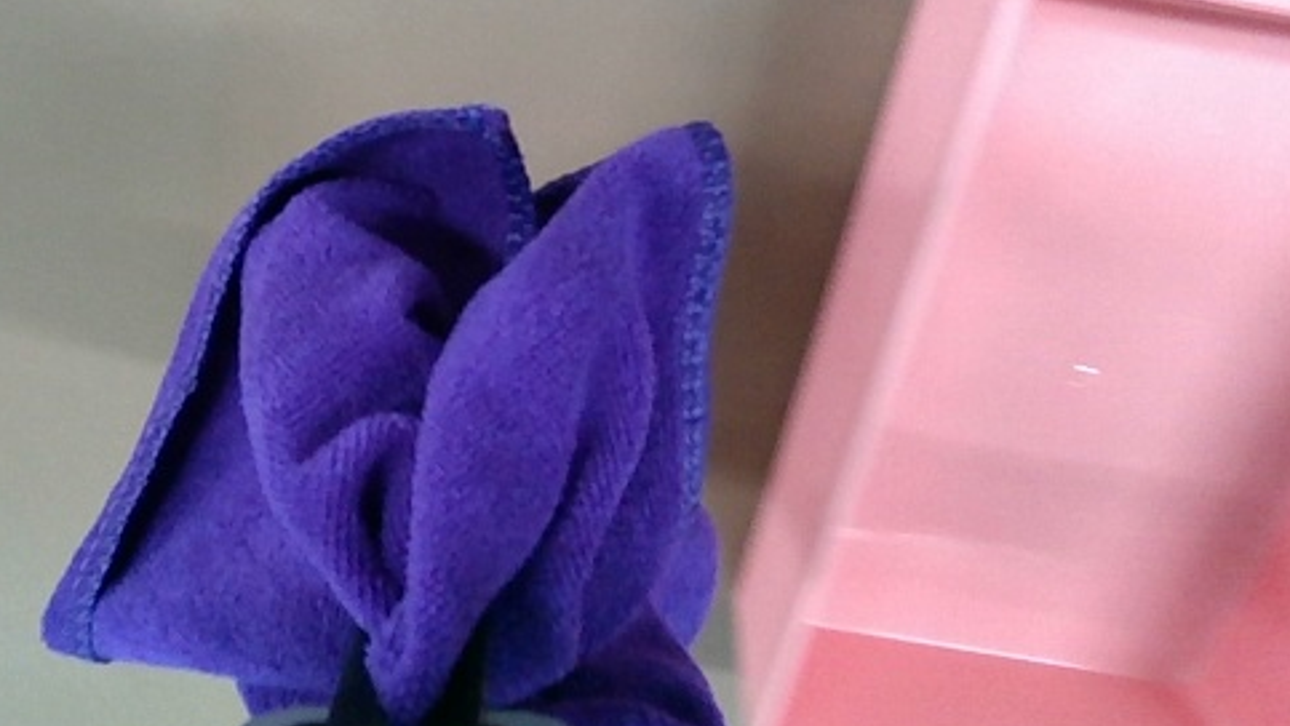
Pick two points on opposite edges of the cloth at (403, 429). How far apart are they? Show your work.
True span ≈ 10.3 cm
Edges: (154, 411), (702, 452)
Span in the image = √((702 - 154)² + (452 - 411)²) = 550 px
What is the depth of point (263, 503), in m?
0.176
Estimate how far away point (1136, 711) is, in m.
0.469
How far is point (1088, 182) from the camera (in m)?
0.395
